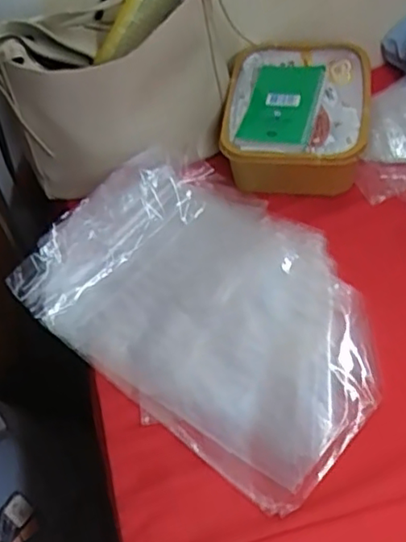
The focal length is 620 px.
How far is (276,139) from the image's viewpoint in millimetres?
699

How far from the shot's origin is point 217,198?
29.37 inches

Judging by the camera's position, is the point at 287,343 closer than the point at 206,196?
Yes

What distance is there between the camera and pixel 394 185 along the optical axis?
73.2 centimetres

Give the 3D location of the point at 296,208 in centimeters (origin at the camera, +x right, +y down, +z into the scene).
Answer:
(11.0, -7.2, 72.8)

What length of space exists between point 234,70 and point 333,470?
20.18 inches

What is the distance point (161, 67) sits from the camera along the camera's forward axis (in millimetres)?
653

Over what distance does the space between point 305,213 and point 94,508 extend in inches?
20.88

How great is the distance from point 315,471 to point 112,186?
1.242ft

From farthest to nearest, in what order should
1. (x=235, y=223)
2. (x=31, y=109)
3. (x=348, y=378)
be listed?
(x=235, y=223) → (x=31, y=109) → (x=348, y=378)

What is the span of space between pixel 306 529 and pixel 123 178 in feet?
1.383

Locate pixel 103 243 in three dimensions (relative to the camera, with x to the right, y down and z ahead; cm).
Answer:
(-11.0, -2.9, 69.3)

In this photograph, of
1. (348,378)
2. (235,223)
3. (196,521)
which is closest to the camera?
(196,521)

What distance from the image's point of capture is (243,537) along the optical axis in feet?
1.644

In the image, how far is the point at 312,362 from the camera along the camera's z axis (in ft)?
1.927

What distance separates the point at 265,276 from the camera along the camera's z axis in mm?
652

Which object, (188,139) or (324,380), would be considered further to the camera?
(188,139)

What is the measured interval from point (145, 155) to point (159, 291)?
0.556 ft

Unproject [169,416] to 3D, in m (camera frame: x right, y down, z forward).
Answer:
(-0.031, 0.139, 0.574)

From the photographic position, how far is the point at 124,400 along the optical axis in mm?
589

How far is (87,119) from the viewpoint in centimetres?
65.6

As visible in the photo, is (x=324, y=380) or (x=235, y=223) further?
(x=235, y=223)

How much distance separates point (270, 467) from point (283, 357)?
11.1 cm
